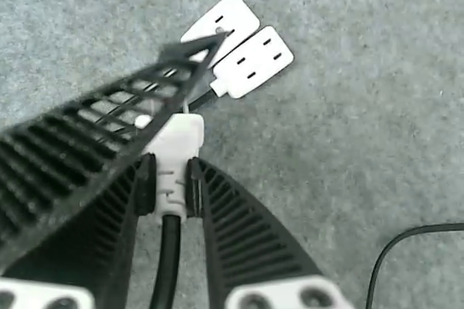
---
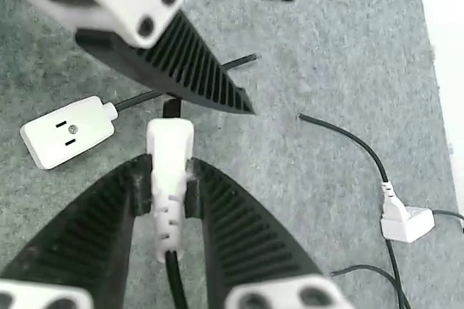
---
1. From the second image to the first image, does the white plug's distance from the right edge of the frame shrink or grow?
Shrink
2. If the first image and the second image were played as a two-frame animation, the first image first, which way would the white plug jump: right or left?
Left
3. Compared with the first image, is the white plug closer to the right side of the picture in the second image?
No
